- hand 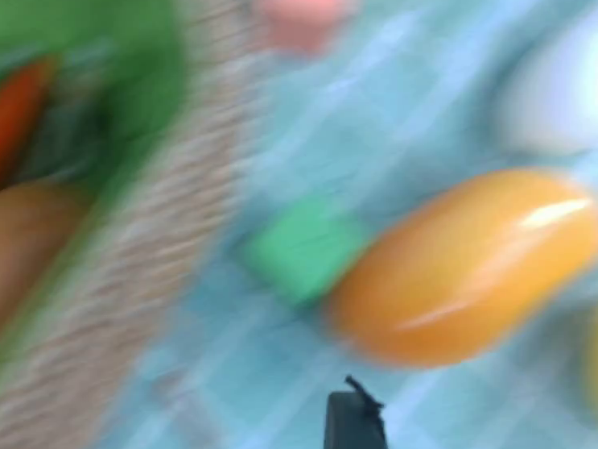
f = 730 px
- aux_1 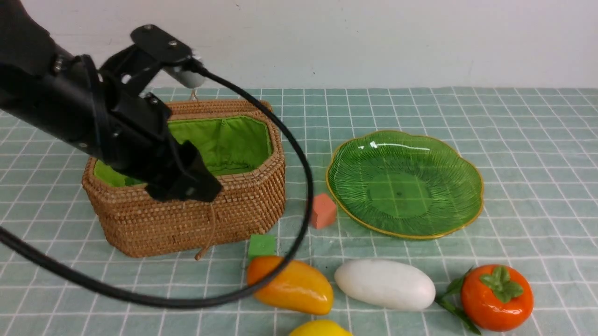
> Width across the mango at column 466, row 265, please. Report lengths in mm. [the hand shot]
About 59 millimetres
